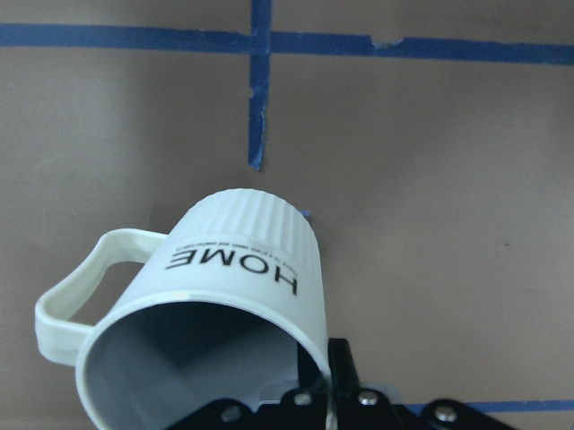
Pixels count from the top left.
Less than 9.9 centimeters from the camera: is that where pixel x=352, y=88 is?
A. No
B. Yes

A

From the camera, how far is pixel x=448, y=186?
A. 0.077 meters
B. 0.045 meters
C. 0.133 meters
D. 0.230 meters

D

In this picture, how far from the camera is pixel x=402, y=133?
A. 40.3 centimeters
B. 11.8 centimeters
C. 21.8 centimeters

C

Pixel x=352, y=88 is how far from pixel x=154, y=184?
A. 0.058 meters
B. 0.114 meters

B

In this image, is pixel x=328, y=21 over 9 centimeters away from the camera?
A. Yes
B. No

A

